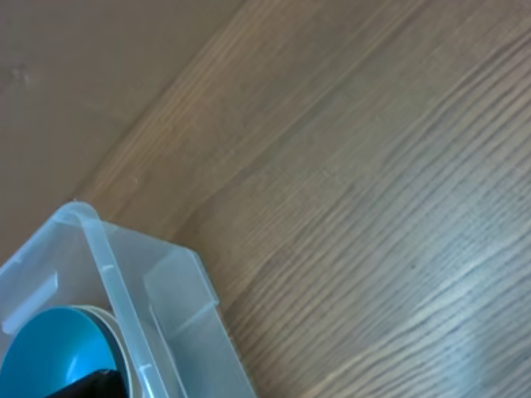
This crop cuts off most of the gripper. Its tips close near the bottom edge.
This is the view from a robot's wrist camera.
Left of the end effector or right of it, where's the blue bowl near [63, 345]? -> left
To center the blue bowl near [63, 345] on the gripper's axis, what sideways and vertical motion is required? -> 0.265 m left / 0.209 m down
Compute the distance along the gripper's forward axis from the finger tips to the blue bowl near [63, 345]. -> 0.274 m
